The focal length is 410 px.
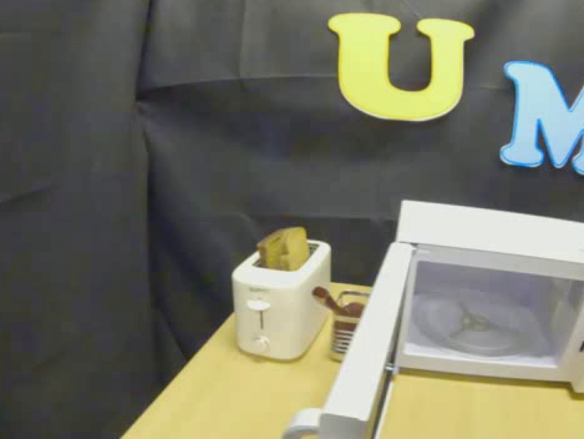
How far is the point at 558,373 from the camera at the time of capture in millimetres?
542

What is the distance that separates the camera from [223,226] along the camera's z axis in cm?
108.8

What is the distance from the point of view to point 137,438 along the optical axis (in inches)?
18.55

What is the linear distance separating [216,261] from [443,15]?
39.24 inches

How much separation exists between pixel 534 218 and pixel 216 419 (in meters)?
0.77

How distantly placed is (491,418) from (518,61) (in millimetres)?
957

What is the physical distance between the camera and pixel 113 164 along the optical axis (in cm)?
90.9

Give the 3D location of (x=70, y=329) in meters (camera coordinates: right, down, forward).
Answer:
(-0.514, 0.261, 0.776)

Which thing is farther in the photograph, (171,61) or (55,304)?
(171,61)

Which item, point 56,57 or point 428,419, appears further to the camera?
point 56,57

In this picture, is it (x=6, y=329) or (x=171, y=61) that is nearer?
(x=6, y=329)

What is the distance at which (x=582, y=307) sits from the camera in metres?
0.50

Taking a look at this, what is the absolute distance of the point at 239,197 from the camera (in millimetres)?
1064

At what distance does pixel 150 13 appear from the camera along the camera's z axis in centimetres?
93.6

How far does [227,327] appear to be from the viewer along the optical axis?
817 mm

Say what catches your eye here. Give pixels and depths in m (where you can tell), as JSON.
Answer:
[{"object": "round light-wood table", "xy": [212, 414], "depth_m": 0.539}, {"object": "white toaster", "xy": [279, 302], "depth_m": 0.659}, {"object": "white box-shaped microwave oven", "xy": [529, 312], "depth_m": 0.702}, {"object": "small metal rack", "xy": [346, 322]}, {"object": "turntable hub", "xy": [468, 322], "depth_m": 0.740}]

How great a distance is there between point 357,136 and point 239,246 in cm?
46.4

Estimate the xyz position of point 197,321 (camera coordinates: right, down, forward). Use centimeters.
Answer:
(-29.7, 34.8, 116.6)
